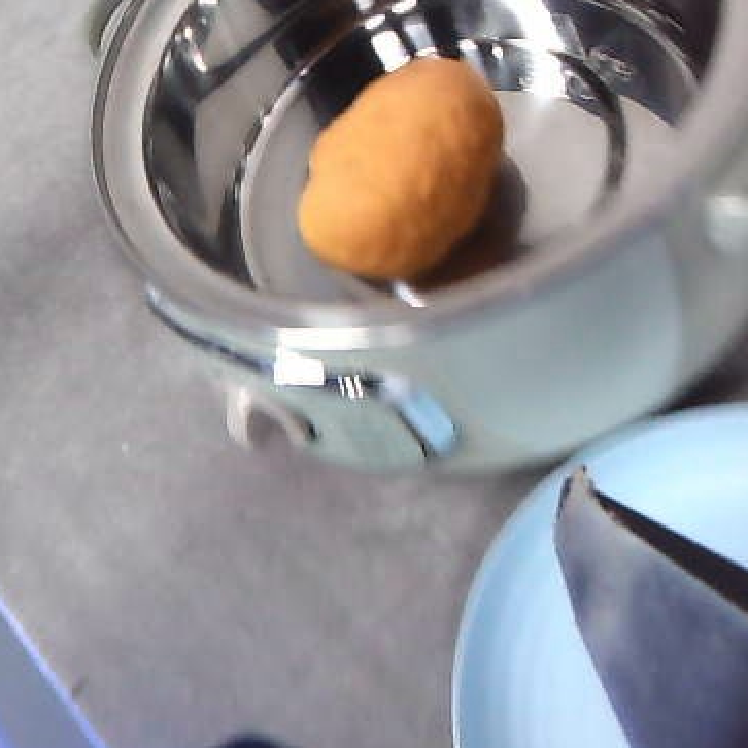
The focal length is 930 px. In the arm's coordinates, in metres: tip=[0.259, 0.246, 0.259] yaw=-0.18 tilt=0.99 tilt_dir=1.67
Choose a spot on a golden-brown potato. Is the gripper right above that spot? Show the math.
Golden-brown potato: pixel (402, 167)
Where the gripper would land: (495, 741)
Offset right in the image ≈ 0.008 m, after correcting for the viewing angle (in raw pixels, the point is left of the landing spot)
Offset up in the image ≈ 0.171 m
Image right, in the arm's axes = (cos(yaw), sin(yaw)) = (cos(-0.18), sin(-0.18)) = (0.984, -0.179)
Image up, in the arm's axes = (-sin(yaw), cos(yaw)) = (0.179, 0.984)
Move = offset right × image right + offset up × image up = 0.008 × (0.984, -0.179) + 0.171 × (0.179, 0.984) = (0.038, 0.167) m
Goal = tip + move = (0.259, 0.246) + (0.038, 0.167) = (0.297, 0.413) m
Distance to move = √(0.038² + 0.167²) = 0.171 m
Lined up (within 0.02 m)? 0.171 ≥ 0.02, so no
